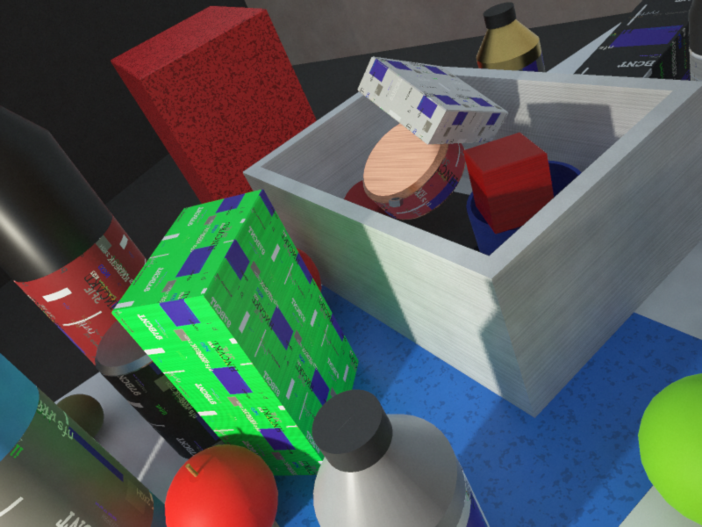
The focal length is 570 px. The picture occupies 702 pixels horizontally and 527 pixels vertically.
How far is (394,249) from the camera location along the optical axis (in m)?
0.364

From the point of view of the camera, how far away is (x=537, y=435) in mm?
349

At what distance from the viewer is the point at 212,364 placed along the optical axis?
0.325 meters

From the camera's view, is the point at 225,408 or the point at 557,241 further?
the point at 225,408

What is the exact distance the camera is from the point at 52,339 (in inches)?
90.33

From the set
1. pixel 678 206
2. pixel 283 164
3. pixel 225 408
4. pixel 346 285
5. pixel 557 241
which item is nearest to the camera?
pixel 557 241

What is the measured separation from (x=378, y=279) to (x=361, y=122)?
0.207 m

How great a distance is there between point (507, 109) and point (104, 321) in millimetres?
372

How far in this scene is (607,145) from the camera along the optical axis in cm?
42.5

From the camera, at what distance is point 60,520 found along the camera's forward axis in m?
0.306

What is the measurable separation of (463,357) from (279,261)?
14.0 cm

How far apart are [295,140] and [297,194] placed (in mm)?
106

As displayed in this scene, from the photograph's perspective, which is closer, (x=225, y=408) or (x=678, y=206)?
(x=225, y=408)

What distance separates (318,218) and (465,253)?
0.506 feet

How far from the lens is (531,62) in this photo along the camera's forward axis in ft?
1.858

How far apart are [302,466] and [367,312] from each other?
0.501 feet

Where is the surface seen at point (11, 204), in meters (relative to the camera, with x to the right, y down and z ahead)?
(-0.230, -0.040, 0.389)

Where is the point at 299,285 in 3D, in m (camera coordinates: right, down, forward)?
(-0.034, 0.014, 0.383)

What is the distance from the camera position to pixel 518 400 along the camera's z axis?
36.1cm

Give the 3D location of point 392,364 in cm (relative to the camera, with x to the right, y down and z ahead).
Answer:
(3.2, 7.8, 43.8)

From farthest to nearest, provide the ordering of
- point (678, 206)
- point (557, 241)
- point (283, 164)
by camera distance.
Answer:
point (283, 164) → point (678, 206) → point (557, 241)

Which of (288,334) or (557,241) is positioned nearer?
(557,241)

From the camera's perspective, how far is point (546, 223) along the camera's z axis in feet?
1.010
